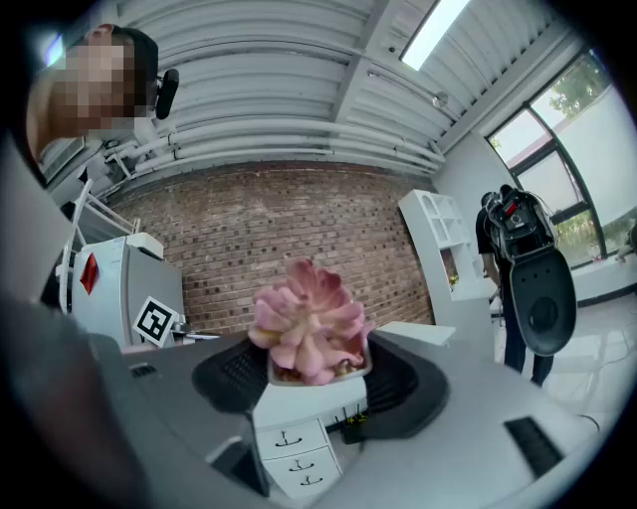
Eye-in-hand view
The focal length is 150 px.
range to point [221, 172]	1.2m.
depth at point [282, 136]	1.2m.
farthest of the flower at [308, 323] and point [336, 255]	Point [336, 255].
